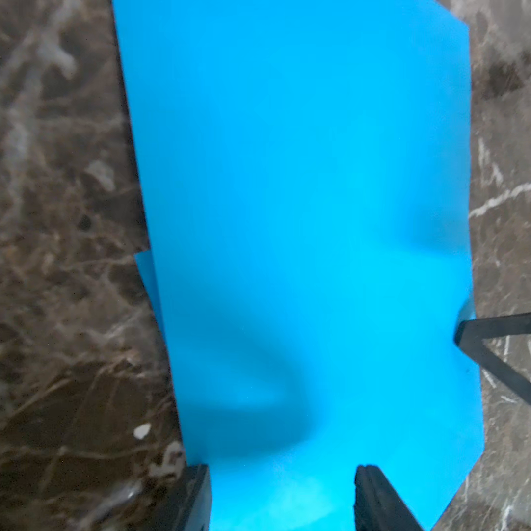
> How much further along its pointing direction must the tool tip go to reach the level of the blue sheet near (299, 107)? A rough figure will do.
0.06 meters
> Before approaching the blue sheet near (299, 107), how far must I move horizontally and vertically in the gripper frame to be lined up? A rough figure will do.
right by 0.01 meters, up by 0.09 meters
